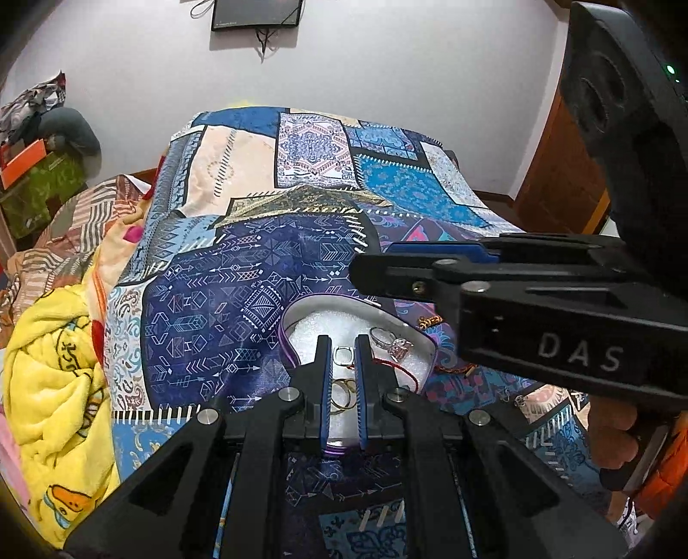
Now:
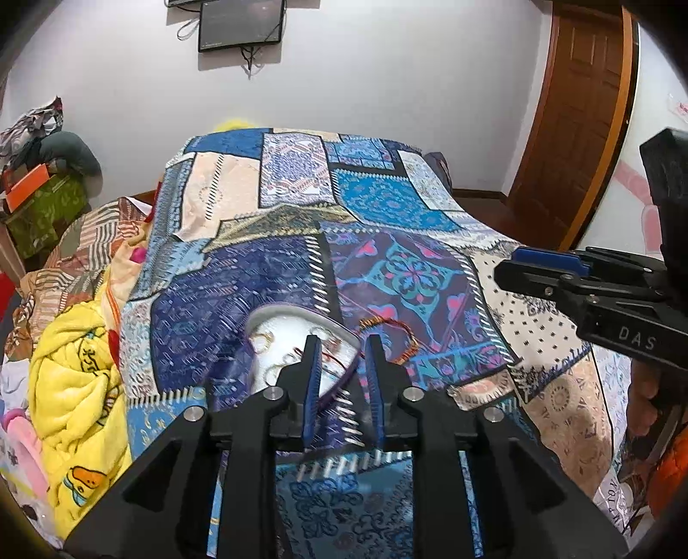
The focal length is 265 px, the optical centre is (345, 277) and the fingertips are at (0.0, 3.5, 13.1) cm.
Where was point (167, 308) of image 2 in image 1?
[165, 296]
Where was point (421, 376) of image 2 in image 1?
[489, 386]
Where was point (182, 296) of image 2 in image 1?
[186, 280]
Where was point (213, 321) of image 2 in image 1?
[230, 315]
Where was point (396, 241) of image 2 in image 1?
[444, 230]
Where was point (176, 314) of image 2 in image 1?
[177, 303]
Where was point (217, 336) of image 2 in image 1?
[237, 336]
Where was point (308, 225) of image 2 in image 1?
[344, 204]
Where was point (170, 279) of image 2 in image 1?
[170, 259]
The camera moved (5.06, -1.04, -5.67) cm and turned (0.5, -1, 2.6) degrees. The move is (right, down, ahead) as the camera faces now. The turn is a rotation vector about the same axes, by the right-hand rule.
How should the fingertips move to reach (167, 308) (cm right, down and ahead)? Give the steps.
Same point in image 1: (165, 296)
Lens distortion: too large to triangulate
Depth ≈ 23.4 cm
Right of the camera ≈ -19.0 cm
Down from the camera ≈ 3.3 cm
From the fingertips = (right, down, depth) − fingertips = (-19.0, 3.3, 23.4) − (0.0, 3.5, 13.1) = (-19.0, -0.2, 10.3) cm
Between the fingers? no
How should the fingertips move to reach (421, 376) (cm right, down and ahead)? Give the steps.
Same point in image 1: (489, 386)
Lens distortion: too large to triangulate
Depth ≈ 23.0 cm
Right of the camera ≈ 7.2 cm
Down from the camera ≈ 9.4 cm
From the fingertips = (right, down, depth) − fingertips = (7.2, 9.4, 23.0) − (0.0, 3.5, 13.1) = (7.2, 5.9, 9.9) cm
Between the fingers? no
